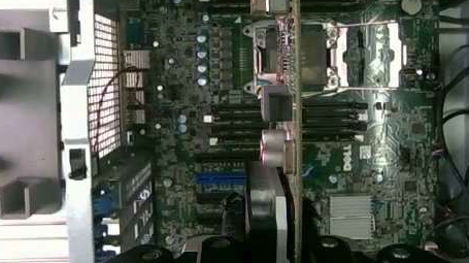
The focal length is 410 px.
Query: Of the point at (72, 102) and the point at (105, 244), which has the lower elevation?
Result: The point at (105, 244)
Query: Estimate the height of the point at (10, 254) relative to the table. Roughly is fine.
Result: 0 centimeters
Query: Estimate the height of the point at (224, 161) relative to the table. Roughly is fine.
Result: 2 centimeters
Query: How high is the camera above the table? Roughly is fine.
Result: 41 centimeters
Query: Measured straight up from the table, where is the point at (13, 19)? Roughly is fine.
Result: 0 centimeters
